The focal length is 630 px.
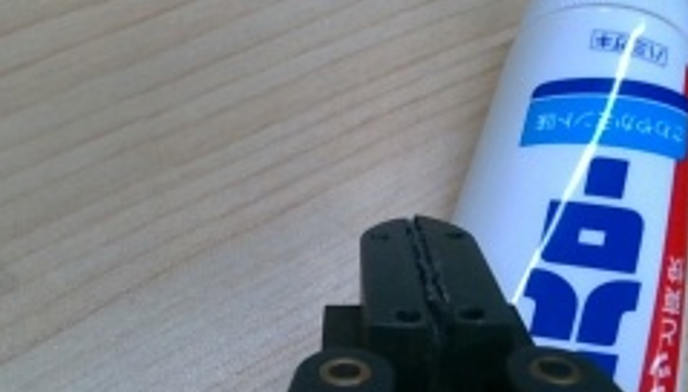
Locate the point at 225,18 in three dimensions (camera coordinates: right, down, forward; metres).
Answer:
(-0.030, -0.045, 0.164)

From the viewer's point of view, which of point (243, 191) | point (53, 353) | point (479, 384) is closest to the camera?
point (479, 384)

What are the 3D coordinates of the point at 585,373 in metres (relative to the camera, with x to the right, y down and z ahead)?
(0.027, 0.020, 0.070)

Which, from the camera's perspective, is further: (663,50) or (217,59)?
(217,59)

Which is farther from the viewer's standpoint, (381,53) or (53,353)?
(381,53)

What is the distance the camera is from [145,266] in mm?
130

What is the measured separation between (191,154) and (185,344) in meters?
0.04

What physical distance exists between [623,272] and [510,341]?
0.06m

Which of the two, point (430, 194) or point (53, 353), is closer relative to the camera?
point (53, 353)

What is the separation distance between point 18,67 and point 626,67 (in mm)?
138

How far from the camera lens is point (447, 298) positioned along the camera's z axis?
8.1 centimetres

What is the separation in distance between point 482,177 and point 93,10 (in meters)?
0.10

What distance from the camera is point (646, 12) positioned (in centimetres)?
13.9

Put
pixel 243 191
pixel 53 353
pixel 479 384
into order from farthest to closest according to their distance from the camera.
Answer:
pixel 243 191 → pixel 53 353 → pixel 479 384

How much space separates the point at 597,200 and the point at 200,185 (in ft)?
0.28

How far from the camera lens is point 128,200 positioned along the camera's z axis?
0.14 meters

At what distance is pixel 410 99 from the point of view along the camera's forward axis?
0.16m

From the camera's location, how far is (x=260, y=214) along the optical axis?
0.14 meters

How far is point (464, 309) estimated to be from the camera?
0.08 m

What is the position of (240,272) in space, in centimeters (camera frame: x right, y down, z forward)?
(-2.2, 1.6, 13.2)

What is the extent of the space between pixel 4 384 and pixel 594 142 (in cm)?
12.6

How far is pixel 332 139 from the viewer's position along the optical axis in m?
0.15

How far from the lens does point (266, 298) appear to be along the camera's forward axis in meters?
0.13
